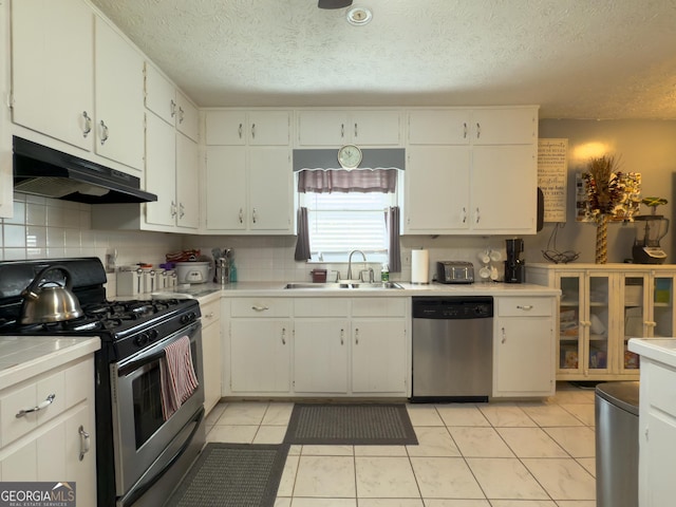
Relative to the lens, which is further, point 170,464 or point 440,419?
point 440,419

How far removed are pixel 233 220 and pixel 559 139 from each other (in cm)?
318

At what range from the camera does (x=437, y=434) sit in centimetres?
231

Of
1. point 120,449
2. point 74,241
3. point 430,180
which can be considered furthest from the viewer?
point 430,180

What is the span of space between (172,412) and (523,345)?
2.52 metres

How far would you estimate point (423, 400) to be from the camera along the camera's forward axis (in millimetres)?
2752

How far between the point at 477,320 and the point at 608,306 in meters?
1.24

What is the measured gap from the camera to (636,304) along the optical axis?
296cm

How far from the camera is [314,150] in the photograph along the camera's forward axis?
9.96 feet

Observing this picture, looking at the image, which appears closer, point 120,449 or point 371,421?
point 120,449

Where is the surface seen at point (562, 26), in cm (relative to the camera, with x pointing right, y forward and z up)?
(127, 194, 128)

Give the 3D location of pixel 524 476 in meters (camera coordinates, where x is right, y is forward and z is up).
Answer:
(1.03, 1.90, -1.24)

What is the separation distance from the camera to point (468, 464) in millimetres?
2004

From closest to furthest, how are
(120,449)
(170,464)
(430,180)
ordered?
1. (120,449)
2. (170,464)
3. (430,180)

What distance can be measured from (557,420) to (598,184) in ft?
6.81

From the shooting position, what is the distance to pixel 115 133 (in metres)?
1.91

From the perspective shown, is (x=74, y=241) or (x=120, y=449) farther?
(x=74, y=241)

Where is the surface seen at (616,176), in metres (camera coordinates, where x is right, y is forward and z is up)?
(2.53, 3.11, 0.69)

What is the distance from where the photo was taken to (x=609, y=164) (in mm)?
3197

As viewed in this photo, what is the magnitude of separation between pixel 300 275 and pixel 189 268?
100cm

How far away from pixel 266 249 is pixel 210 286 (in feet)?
2.23

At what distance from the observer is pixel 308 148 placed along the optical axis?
9.95 feet

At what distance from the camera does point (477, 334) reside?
2705mm
